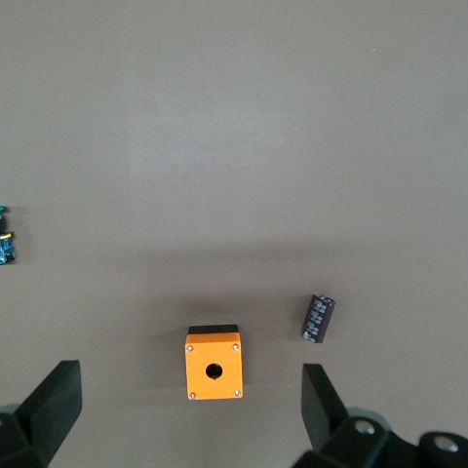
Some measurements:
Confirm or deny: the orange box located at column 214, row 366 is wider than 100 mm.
no
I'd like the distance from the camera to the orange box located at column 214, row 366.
about 499 mm
